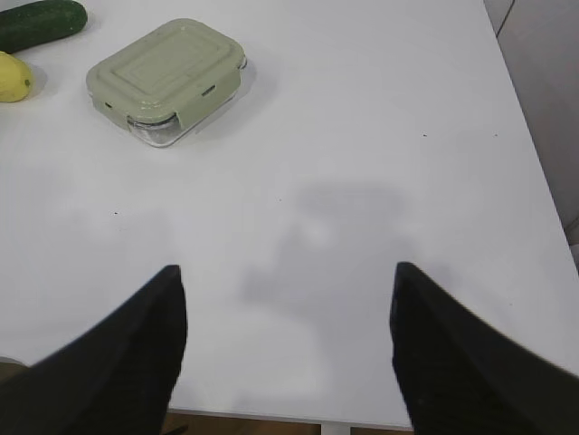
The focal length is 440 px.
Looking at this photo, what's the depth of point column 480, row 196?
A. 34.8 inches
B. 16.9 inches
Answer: B.
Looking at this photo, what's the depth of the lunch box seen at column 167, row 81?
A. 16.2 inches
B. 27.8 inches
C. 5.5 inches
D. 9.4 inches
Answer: A.
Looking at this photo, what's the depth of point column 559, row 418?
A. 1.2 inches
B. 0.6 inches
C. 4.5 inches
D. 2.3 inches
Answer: D.
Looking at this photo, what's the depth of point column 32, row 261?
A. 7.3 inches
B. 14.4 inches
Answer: B.
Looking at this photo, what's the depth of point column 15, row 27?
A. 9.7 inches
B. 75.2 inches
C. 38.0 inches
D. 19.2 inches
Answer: D.
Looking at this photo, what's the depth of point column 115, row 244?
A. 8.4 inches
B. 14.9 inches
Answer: B.
